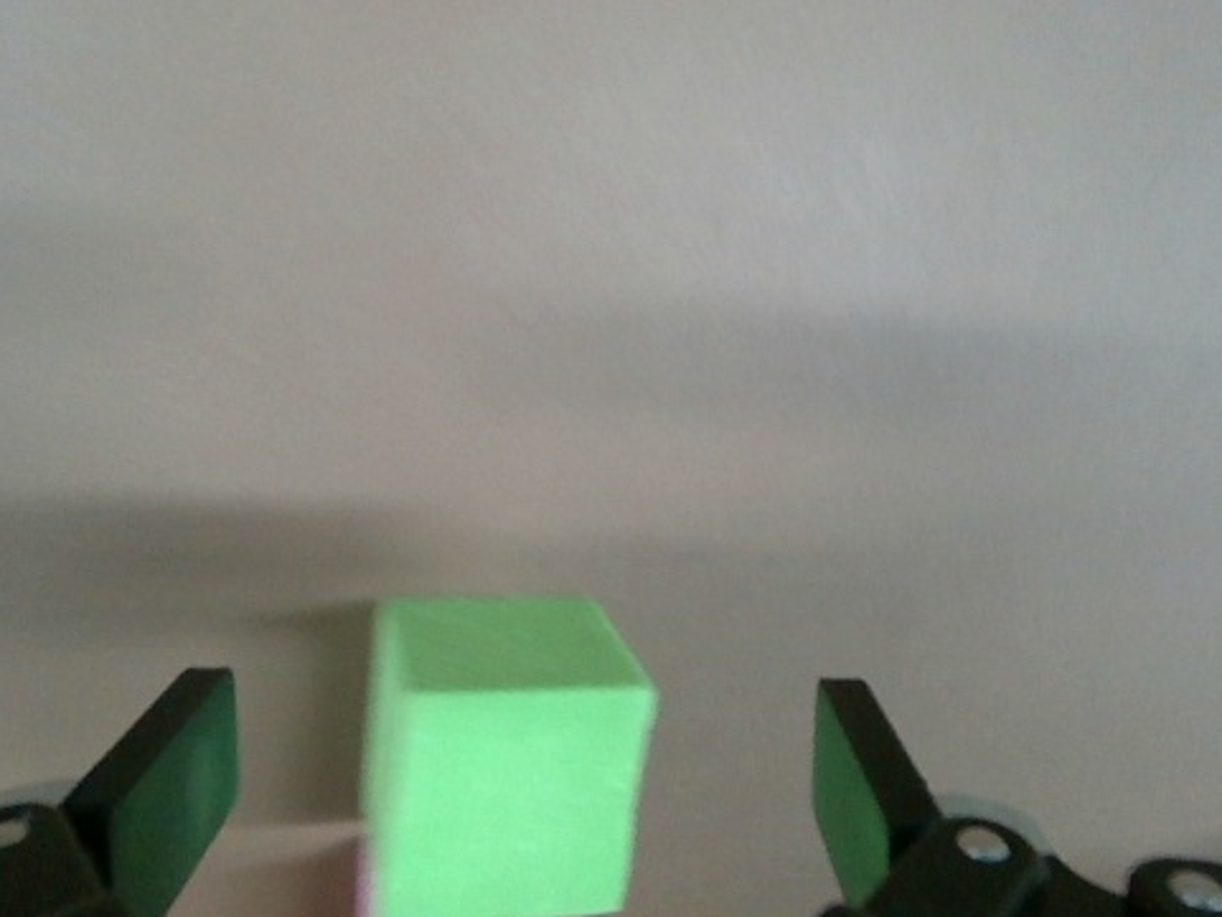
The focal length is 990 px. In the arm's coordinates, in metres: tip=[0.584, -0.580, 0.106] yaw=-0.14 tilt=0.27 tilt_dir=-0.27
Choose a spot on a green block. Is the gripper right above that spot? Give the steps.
Green block: at (511, 707)
Spot straight below the gripper: (444, 537)
Error right in the image ≈ 0.005 m
Error up in the image ≈ -0.016 m
Image right, in the arm's axes = (cos(yaw), sin(yaw)) = (cos(-0.14), sin(-0.14)) = (0.990, -0.140)
Image up, in the arm's axes = (-sin(yaw), cos(yaw)) = (0.140, 0.990)
Move = error right × image right + error up × image up = 0.005 × (0.990, -0.140) + (-0.016) × (0.140, 0.990) = (0.003, -0.017) m
New position = tip + move = (0.584, -0.580) + (0.003, -0.017) = (0.587, -0.597) m
Distance to move = √(0.003² + (-0.017)²) = 0.017 m
Lined up (within 0.02 m)? 0.017 < 0.02, so yes
